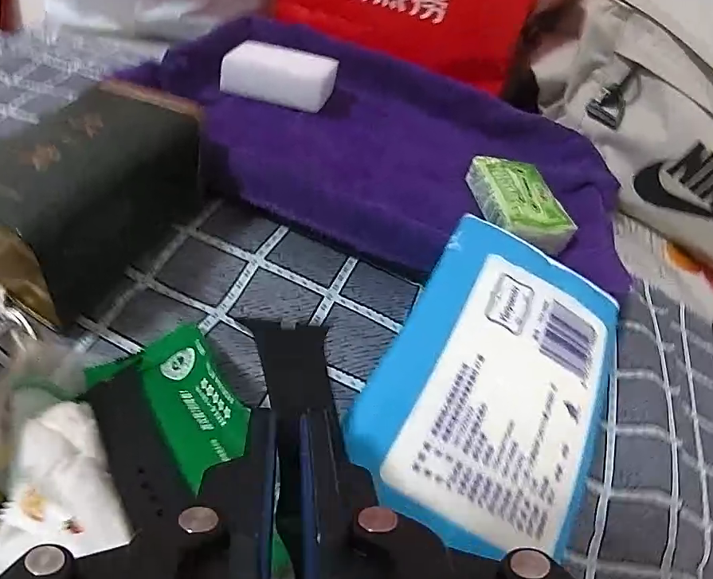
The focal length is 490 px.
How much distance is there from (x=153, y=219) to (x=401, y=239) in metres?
0.125

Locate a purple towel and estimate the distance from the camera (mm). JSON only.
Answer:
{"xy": [397, 155], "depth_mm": 343}

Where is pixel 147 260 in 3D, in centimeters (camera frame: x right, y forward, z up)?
(-10.5, 23.3, 1.5)

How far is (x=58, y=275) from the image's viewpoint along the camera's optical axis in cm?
17.1

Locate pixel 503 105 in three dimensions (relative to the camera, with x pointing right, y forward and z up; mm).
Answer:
(127, 380, 153)

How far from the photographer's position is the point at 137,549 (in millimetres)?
62

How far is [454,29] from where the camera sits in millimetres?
367

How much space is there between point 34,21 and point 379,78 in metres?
0.640

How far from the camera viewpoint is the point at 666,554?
0.178 metres

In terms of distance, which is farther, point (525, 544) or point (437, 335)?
point (437, 335)

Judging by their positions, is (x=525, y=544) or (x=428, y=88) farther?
(x=428, y=88)

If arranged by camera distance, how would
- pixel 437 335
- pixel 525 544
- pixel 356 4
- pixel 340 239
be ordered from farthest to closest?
pixel 356 4, pixel 340 239, pixel 437 335, pixel 525 544

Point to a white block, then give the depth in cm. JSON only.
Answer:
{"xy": [278, 76], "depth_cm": 33.1}

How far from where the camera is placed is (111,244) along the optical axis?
0.200 meters

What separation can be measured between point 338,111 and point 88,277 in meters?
0.241

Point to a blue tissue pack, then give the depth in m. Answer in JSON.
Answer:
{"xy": [493, 410], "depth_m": 0.156}

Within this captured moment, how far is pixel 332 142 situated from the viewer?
33.3 centimetres

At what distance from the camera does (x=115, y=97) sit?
22.2cm

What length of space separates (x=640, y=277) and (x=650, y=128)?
12.6 cm

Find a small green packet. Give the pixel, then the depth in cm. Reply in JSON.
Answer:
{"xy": [521, 195], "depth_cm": 30.3}

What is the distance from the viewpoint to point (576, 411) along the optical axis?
0.164 m
